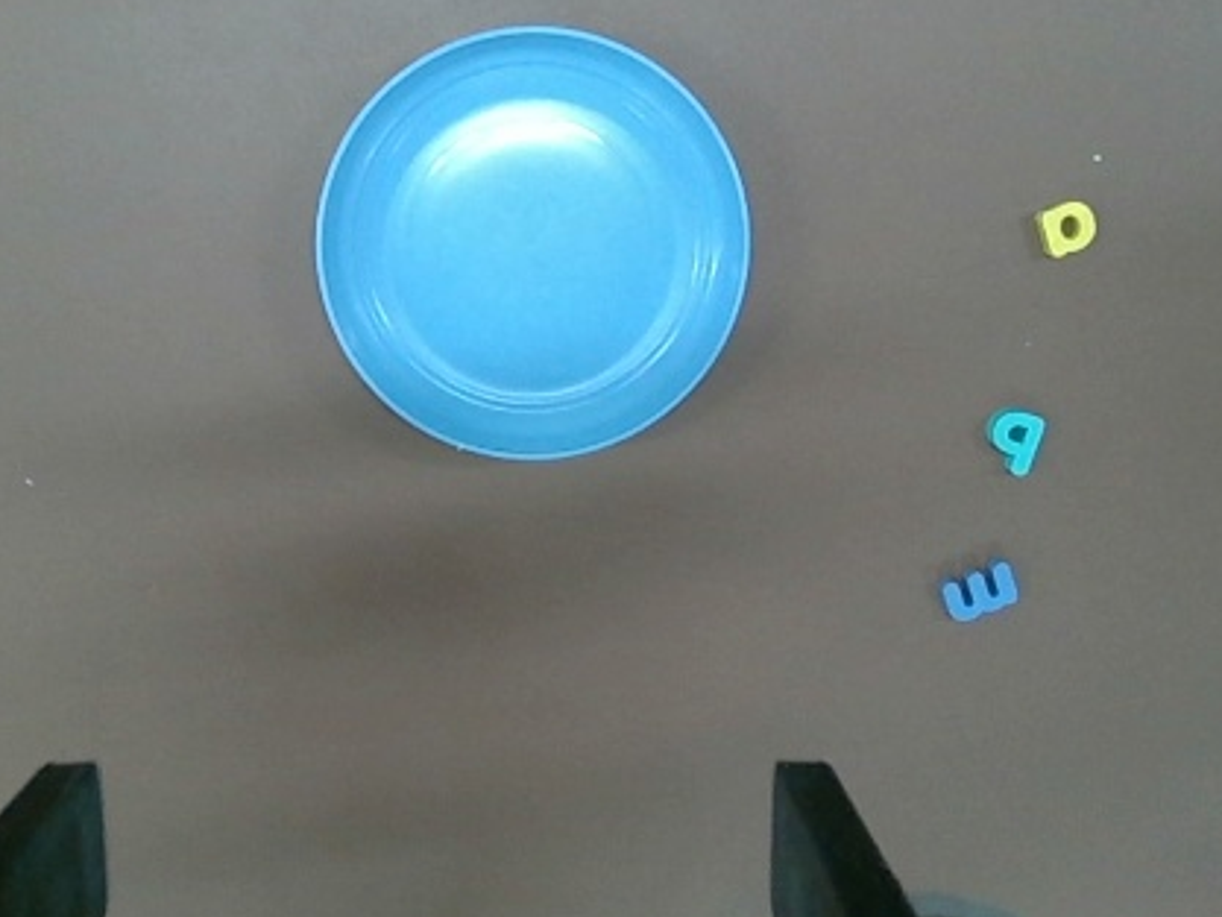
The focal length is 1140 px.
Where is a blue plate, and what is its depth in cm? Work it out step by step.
Location: (534, 244)
Endpoints: (316, 264), (748, 225)
Span in the image = √((748 - 316)² + (264 - 225)²) = 434 px
True span ≈ 19.9 cm
Depth = focal length × true span / span in the image = 1140 × 19.9 / 434 = 52.3 cm
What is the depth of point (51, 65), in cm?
51.6
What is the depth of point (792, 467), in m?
0.567
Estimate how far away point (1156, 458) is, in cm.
57.7
